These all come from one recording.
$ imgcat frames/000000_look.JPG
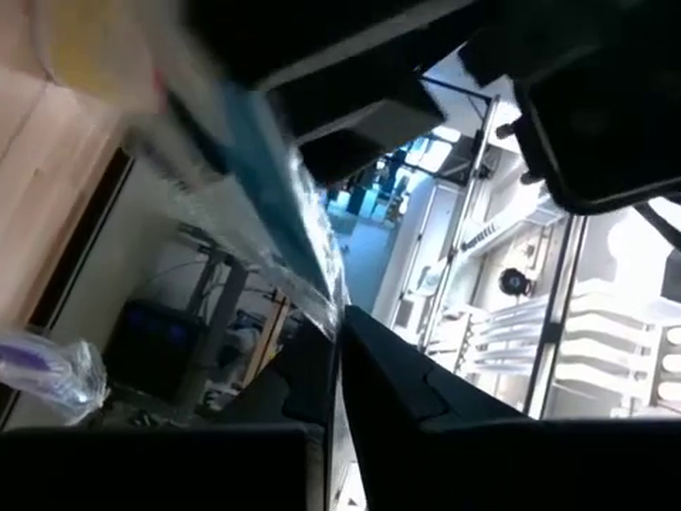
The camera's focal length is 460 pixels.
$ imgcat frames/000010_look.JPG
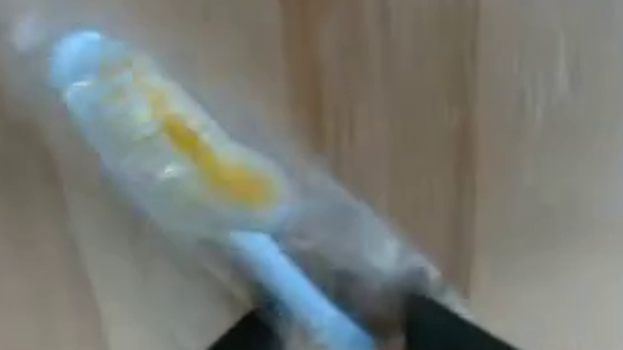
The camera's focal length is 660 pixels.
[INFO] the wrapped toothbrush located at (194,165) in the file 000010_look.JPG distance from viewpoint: 0.3 ft.
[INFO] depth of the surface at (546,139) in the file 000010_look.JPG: 0.3 ft.
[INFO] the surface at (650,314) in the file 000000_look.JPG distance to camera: 9.7 ft.
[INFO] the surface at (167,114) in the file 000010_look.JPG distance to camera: 0.3 ft.
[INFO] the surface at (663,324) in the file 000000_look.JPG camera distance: 9.6 ft.
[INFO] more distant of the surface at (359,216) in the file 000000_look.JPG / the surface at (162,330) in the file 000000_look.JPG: The surface at (359,216) in the file 000000_look.JPG.
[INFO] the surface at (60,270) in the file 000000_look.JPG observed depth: 1.5 ft.
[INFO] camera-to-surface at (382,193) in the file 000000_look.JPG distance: 14.9 ft.
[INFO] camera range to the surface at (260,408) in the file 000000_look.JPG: 0.2 ft.
